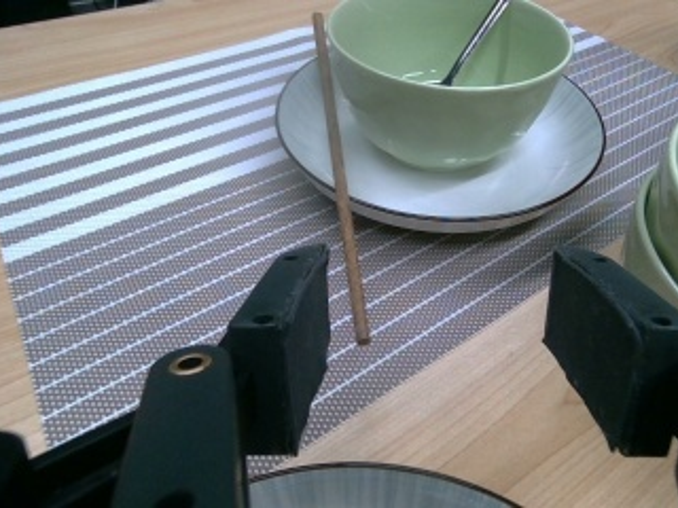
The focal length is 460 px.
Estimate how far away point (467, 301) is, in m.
0.210
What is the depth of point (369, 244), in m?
0.229
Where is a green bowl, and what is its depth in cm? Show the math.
Pixel: (445, 128)
Edge pixels: (340, 84), (554, 84)
Apparent span = 554 − 340 = 214 px
Real span ≈ 9.8 cm
Distance from the camera = focal length × real span / apparent span = 460 × 9.8 / 214 = 21.1 cm
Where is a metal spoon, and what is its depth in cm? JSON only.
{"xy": [467, 49], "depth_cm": 26.3}
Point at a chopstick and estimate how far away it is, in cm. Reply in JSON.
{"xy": [342, 195], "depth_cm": 19.8}
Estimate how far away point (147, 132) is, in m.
0.280
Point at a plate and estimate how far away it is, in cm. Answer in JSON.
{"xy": [488, 195], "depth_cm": 24.5}
